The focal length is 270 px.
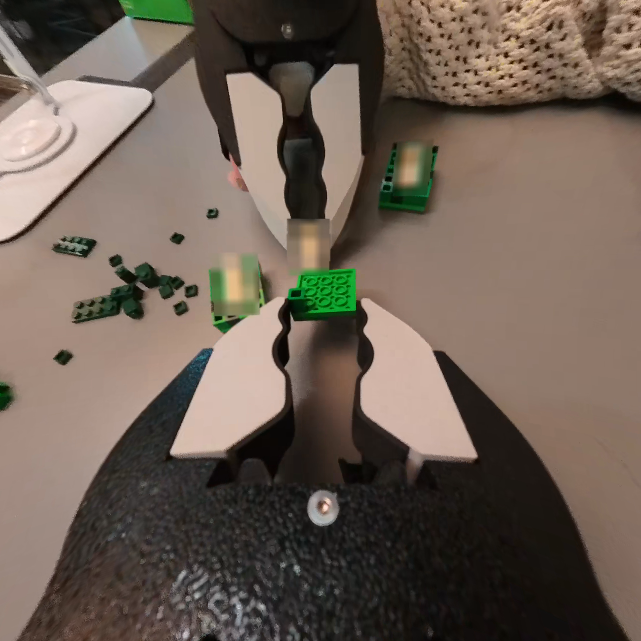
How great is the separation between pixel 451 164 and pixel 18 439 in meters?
0.342

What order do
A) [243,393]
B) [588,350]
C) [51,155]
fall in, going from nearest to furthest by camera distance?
[243,393]
[588,350]
[51,155]

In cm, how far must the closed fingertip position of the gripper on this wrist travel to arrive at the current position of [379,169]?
14.2

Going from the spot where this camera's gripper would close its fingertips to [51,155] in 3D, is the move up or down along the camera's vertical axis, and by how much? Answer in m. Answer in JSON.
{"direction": "up", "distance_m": 0.152}

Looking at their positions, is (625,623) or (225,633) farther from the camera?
(625,623)

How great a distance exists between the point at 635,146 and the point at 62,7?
332.4cm

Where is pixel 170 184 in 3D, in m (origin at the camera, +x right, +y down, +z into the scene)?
(-0.132, -0.120, 0.237)

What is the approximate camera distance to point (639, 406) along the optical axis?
0.129 metres

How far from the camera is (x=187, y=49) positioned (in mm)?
343

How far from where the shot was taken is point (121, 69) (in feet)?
1.117

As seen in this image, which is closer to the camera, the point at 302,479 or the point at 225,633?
the point at 225,633

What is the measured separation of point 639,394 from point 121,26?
70.2cm

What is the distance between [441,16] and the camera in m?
0.194

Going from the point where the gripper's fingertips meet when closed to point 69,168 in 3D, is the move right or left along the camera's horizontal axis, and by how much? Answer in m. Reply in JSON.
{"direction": "left", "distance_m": 0.240}

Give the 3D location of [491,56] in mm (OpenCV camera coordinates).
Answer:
(131, -201, 205)

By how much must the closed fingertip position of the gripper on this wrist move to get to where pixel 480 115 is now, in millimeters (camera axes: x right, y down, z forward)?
(137, -168, 87)

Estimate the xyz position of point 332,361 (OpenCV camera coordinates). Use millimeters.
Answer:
(7, 24, 156)

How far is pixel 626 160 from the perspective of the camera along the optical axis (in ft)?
0.633

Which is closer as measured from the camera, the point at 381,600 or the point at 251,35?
the point at 381,600

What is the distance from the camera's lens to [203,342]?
6.70 inches

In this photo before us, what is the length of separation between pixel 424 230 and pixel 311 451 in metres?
0.159

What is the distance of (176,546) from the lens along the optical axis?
45 millimetres

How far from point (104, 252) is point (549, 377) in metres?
0.309

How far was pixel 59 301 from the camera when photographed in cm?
19.6

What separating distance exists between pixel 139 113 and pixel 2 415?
0.301 meters

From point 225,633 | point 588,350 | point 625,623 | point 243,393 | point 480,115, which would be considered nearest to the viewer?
point 225,633

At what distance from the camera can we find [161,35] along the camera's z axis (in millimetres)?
368
